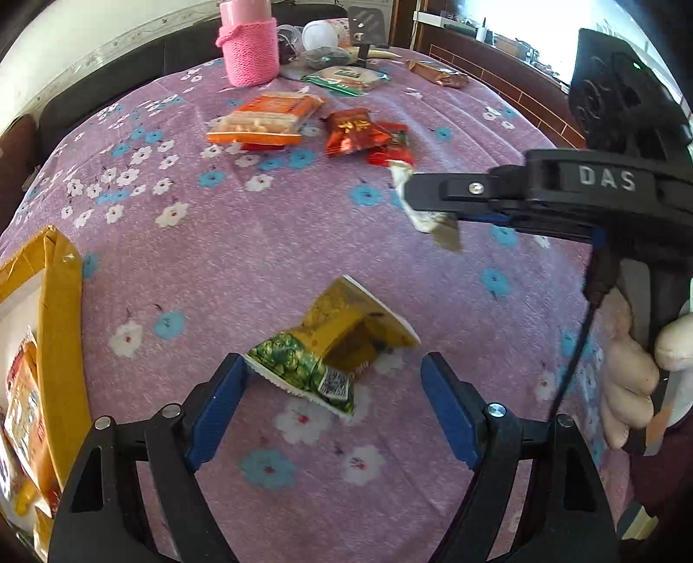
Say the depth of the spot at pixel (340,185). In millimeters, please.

183

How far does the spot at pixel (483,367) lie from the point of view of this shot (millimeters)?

123

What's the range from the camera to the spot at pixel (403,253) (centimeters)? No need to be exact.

16

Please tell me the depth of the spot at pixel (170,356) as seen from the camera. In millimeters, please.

118

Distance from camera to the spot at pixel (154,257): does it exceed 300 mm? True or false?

False

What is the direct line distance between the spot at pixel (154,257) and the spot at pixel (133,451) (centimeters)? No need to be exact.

13

